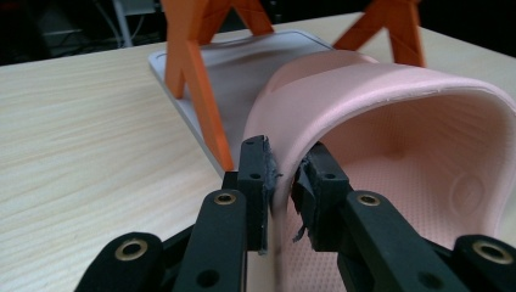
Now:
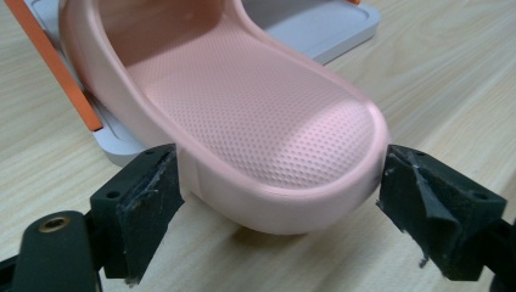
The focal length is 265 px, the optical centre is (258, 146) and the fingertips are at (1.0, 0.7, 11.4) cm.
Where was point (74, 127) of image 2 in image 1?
[201, 165]
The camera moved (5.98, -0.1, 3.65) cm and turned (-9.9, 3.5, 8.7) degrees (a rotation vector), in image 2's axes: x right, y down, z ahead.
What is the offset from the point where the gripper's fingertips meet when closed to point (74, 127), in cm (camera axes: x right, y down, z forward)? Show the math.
In image 1: (201, 165)
Lens distortion: small
Corrected for the turn = (201, 165) rotated by (9.9, -3.5, -8.7) degrees = (184, 129)
Parallax in x = 184 - 74 = 110 px
Pixels from centre = 184 - 258 = -74 px
Depth = (focal length * move right - pixels from centre * move ahead) / parallax = (265 * 5.98 - (-74) * 3.65) / 110 = (1584.7 - (-270.1)) / 110 = 1854.8 / 110 = 16.9 cm
Right of the camera = (x - centre x) * depth / focal length = (74 - 258) * 16.9 / 265 = -11.7 cm
Down from the camera = (y - centre y) * depth / focal length = (127 - 146) * 16.9 / 265 = -1.2 cm
Offset = (right, down, depth) - fingertips = (-11.7, -1.2, 16.9) - (1.0, 0.7, 11.4) = (-12.7, -1.9, 5.5) cm
Between the fingers? no
